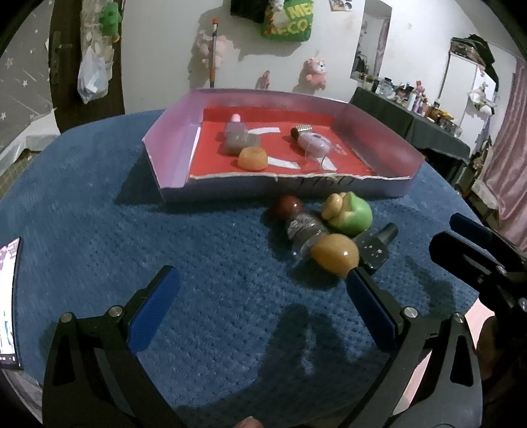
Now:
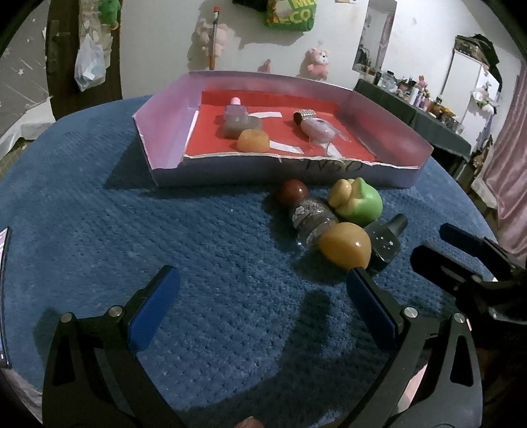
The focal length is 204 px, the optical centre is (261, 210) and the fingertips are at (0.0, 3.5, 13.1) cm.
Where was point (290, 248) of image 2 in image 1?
[286, 258]
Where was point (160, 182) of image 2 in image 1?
[168, 199]
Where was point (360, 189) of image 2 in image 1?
[350, 203]
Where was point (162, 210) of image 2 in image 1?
[171, 224]
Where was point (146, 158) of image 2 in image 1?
[155, 178]
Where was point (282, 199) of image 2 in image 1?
[279, 213]
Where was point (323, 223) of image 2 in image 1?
[315, 235]
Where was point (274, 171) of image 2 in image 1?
[271, 187]
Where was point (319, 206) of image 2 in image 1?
[312, 220]
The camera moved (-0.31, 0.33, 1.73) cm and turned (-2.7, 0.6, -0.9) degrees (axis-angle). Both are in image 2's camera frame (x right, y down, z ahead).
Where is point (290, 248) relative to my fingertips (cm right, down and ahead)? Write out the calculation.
In image 1: (286, 258)
Lens distortion: small
Without the rotation = (286, 258) rotated by (2.7, -0.6, 0.9) degrees = (283, 248)
Parallax in x = 283 - 290 = -7 px, too small to triangulate
Estimated depth ≈ 14.1 cm
Right of the camera = (x - centre x) · depth / focal length = (290 - 261) · 14.1 / 204 = 2.0 cm
Down from the camera = (y - centre y) · depth / focal length = (248 - 210) · 14.1 / 204 = 2.6 cm
From the fingertips = (right, down, depth) - fingertips = (2.0, 2.6, 14.1) - (0.0, 3.5, 13.1) = (2.0, -0.9, 1.0) cm
Between the fingers? maybe
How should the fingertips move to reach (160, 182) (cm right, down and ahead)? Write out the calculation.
In image 1: (168, 199)
Lens distortion: small
Without the rotation = (168, 199) rotated by (2.7, -0.6, 0.9) degrees = (165, 188)
Parallax in y = 188 - 182 = 6 px, too small to triangulate
Estimated depth ≈ 15.3 cm
Right of the camera ≈ -8.3 cm
Down from the camera ≈ -2.3 cm
From the fingertips = (right, down, depth) - fingertips = (-8.3, -2.3, 15.3) - (0.0, 3.5, 13.1) = (-8.3, -5.8, 2.2) cm
Between the fingers? no
